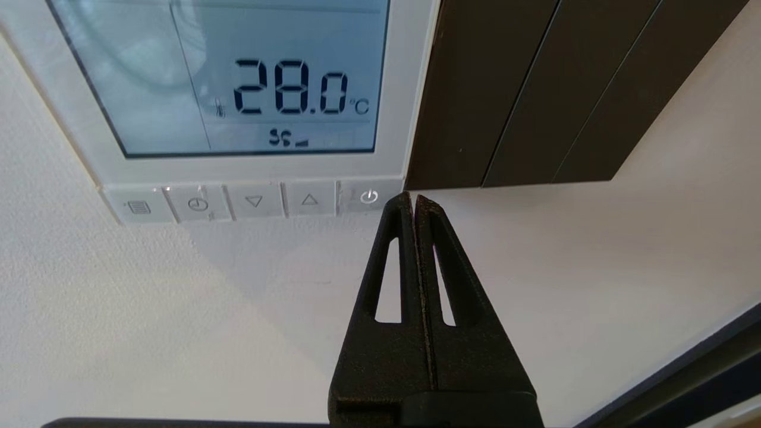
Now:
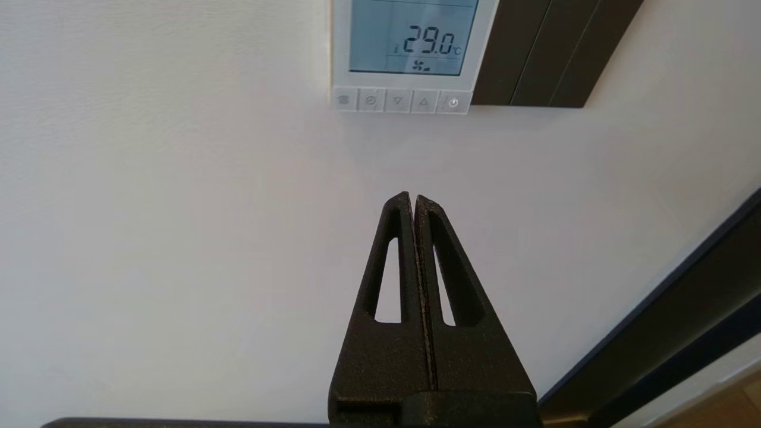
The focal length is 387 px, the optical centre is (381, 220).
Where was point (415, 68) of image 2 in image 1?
[275, 143]
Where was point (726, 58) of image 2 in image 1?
out of view
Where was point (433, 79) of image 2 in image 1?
[318, 161]
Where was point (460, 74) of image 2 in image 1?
[375, 149]
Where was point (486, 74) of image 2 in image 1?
[430, 143]
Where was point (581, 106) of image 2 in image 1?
[610, 177]
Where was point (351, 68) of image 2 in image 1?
[128, 151]
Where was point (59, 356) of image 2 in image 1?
out of view
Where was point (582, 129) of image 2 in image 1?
[602, 203]
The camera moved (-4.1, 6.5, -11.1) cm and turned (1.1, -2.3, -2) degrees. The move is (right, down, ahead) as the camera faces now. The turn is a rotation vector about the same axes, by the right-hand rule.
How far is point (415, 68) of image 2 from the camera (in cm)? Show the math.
Match in image 1: (275, 143)
Lens distortion: small
Without the rotation = (275, 143) rotated by (-1.1, 2.3, 2) degrees = (294, 148)
Parallax in x = 294 − 415 = -121 px
Pixels from centre = 294 − 381 = -87 px
Depth = (focal length × move right − pixels from centre × move ahead) / parallax = (387 × (-4.1) − (-87) × (-11.1)) / (-121) = (-1586.7 − 965.7) / (-121) = -2552.4 / (-121) = 21.1 cm
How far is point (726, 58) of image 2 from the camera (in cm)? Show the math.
Match in image 1: out of view, so can't triangulate
Depth ≈ 25.1 cm
